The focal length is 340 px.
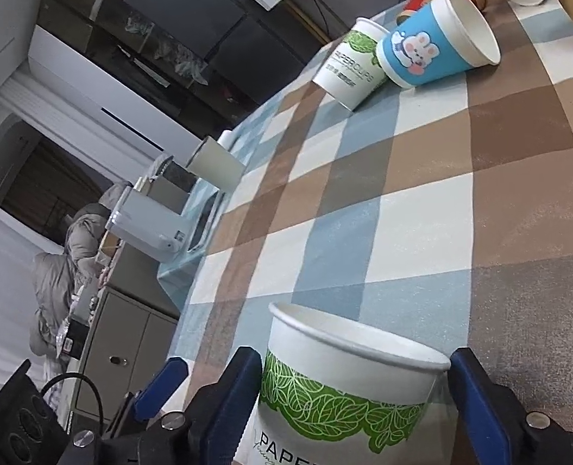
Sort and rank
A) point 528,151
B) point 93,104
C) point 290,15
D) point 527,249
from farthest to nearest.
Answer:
point 93,104, point 290,15, point 528,151, point 527,249

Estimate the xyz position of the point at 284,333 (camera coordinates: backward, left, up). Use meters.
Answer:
(-0.099, 0.001, -0.031)

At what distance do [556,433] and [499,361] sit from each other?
0.060m

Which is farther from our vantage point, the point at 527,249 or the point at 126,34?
the point at 126,34

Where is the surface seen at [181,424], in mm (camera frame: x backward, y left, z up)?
(-72, 29, -47)

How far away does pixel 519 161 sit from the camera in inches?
5.73

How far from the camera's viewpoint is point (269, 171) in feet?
1.336

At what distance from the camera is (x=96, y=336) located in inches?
36.62

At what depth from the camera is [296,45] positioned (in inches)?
72.57

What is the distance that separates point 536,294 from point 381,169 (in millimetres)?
152

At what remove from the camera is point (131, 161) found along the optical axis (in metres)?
3.181

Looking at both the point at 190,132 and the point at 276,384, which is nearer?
the point at 276,384

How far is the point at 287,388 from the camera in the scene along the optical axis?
0.304 ft

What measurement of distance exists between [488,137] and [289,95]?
44.3 cm

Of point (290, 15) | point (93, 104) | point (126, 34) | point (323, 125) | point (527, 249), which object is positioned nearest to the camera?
point (527, 249)

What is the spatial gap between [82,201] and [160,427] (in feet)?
16.630

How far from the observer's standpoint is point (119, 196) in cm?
191.4

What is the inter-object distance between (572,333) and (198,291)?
367 millimetres

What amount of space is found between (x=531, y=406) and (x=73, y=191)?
517.4cm

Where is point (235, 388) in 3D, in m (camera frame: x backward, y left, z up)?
(-0.092, 0.017, -0.046)

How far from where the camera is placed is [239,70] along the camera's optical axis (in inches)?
79.60

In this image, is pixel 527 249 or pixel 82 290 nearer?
pixel 527 249

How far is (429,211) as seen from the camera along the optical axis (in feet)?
0.586
